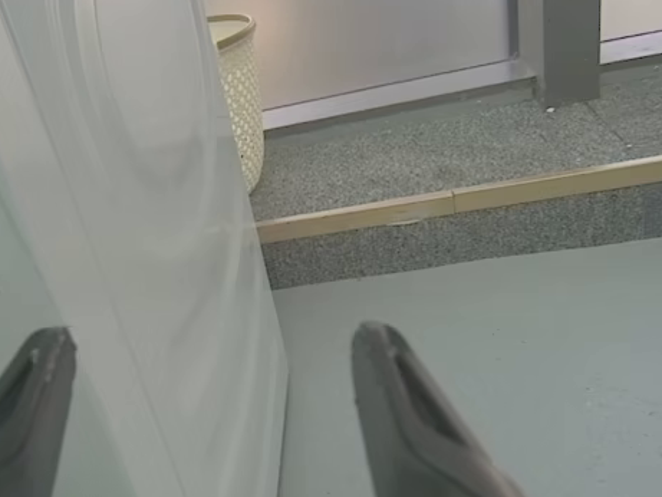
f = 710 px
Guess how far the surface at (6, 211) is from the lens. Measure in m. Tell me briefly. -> Close to 0.295 meters.
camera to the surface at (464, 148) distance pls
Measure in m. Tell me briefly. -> Somewhere near 1.164 meters.
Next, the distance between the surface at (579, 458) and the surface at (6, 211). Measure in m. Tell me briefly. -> Roughly 0.665 meters.
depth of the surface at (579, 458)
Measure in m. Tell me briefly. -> Estimated at 0.775 meters.
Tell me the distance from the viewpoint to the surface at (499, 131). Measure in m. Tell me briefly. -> Somewhere near 1.185 meters.
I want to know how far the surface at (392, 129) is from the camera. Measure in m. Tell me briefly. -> About 1.275 meters from the camera.
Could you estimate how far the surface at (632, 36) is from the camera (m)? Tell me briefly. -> Estimated at 1.266 meters.
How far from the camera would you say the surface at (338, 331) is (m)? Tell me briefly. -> The surface at (338, 331) sits about 1.015 meters away.
